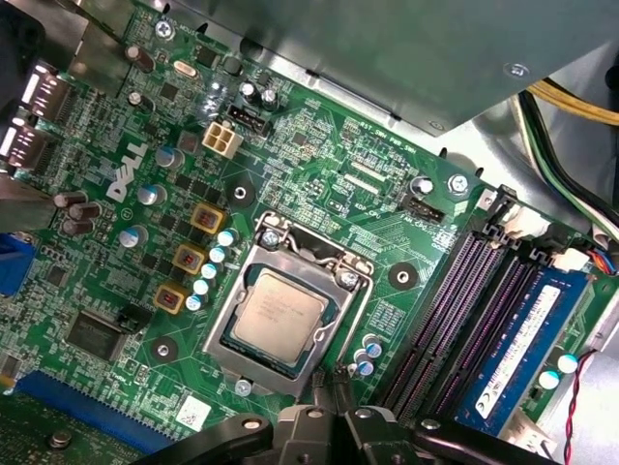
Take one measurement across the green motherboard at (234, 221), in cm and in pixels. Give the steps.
Real size ≈ 15.8 cm
Edge pixels: (133, 418), (303, 87)
Apparent size = √((303 − 133)² + (418 − 87)²) = 372 px
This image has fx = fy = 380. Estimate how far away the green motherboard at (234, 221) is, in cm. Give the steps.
Depth = focal length × real size ÷ apparent size = 380 × 15.8 ÷ 372 = 16.1 cm
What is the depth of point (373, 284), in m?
0.158
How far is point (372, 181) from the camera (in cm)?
15.6
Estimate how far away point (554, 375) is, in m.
0.151
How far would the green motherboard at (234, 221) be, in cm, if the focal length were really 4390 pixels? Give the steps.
Depth = focal length × real size ÷ apparent size = 4390 × 15.8 ÷ 372 = 186.5 cm
